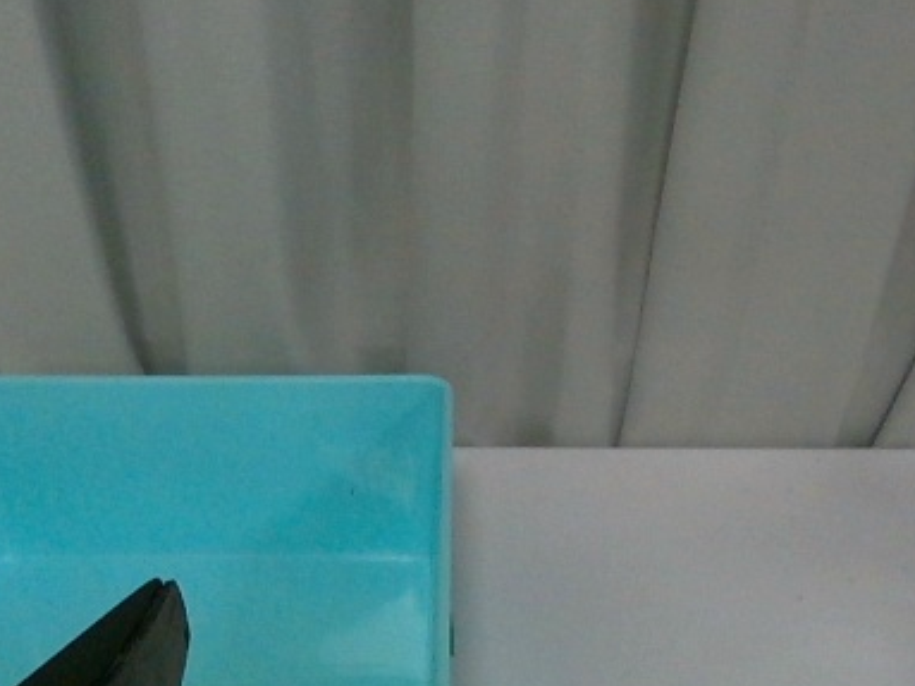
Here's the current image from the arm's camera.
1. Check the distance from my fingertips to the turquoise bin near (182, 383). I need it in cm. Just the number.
36.0
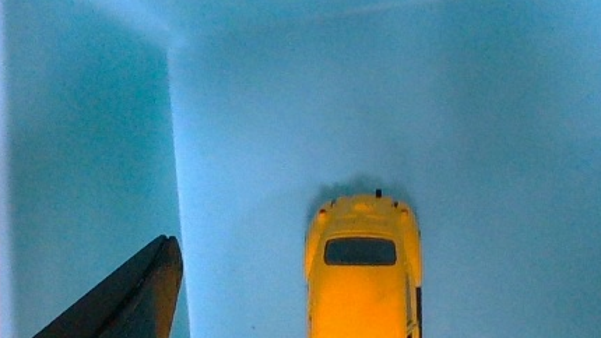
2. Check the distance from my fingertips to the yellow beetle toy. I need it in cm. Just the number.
10.2
